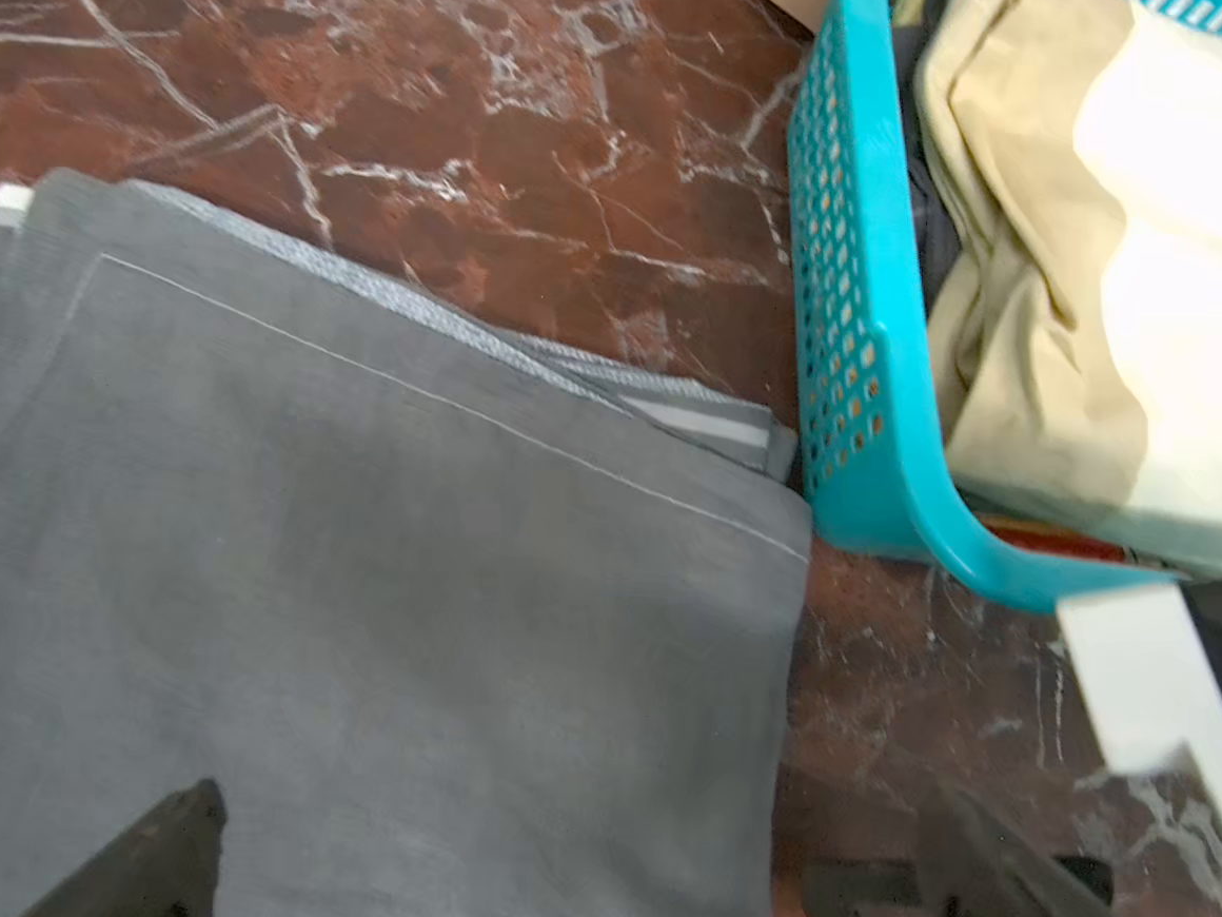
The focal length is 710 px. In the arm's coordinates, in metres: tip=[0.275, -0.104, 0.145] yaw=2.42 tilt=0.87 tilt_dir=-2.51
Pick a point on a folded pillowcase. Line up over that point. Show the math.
Folded pillowcase: pixel (269, 509)
Where the gripper would land: (453, 764)
Gap right in the picture ≈ -0.063 m
Gap up in the picture ≈ 0.071 m
Picture right, in the arm's axes = (cos(yaw), sin(yaw)) = (cos(2.42), sin(2.42)) = (-0.751, 0.661)
Picture up, in the arm's axes = (-sin(yaw), cos(yaw)) = (-0.661, -0.751)
Move = gap right × picture right + gap up × picture up = -0.063 × (-0.751, 0.661) + 0.071 × (-0.661, -0.751) = (0.000, -0.095) m
New position = tip + move = (0.275, -0.104) + (0.000, -0.095) = (0.275, -0.199) m
Distance to move = √(0.000² + (-0.095)²) = 0.095 m
Lined up before moving (within 0.02 m)? 0.095 ≥ 0.02, so no
